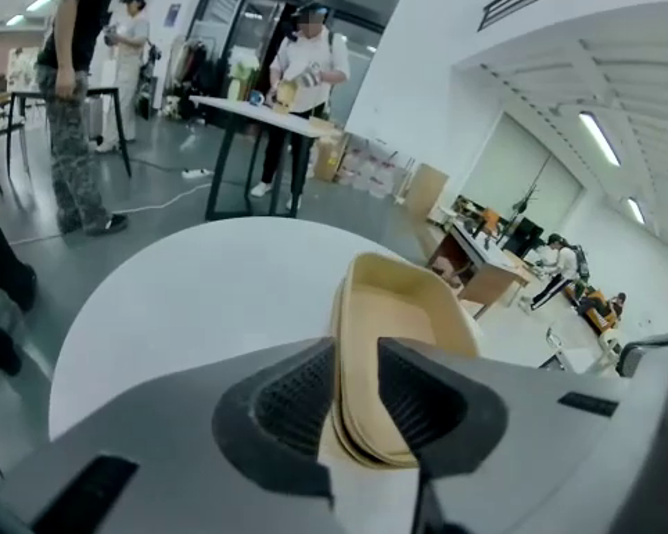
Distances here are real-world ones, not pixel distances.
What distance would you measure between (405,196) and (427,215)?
1.999 feet

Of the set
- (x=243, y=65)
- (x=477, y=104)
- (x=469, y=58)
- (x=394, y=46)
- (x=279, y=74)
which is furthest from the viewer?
(x=477, y=104)

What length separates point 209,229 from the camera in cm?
27.0

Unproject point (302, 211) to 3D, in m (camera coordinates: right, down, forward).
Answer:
(-0.279, -0.481, 1.782)

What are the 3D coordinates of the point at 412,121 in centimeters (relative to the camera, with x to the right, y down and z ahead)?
(119.1, -224.8, 261.2)

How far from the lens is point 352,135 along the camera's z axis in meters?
2.517

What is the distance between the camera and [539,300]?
2227 millimetres

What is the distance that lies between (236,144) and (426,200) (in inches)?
128.11

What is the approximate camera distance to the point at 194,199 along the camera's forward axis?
54.10 inches

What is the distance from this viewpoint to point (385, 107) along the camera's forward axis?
2.518m

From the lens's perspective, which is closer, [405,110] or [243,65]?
[243,65]

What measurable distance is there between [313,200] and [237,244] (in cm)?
188.6

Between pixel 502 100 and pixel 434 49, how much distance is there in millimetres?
1480

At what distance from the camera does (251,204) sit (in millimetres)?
1537

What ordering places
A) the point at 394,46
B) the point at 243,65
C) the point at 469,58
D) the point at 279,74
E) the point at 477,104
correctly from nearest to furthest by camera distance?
1. the point at 243,65
2. the point at 279,74
3. the point at 469,58
4. the point at 394,46
5. the point at 477,104

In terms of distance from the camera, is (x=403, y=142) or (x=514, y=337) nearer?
(x=514, y=337)

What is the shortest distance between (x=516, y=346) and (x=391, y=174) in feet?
8.744

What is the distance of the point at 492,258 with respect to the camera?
121.2 centimetres

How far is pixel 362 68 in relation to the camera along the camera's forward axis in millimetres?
2337

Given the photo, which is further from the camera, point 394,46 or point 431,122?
point 431,122

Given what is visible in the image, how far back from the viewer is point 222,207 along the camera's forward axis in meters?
1.424

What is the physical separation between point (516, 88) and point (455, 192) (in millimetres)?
2136

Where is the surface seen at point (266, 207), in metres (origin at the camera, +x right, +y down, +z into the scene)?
(-0.562, -0.481, 1.653)
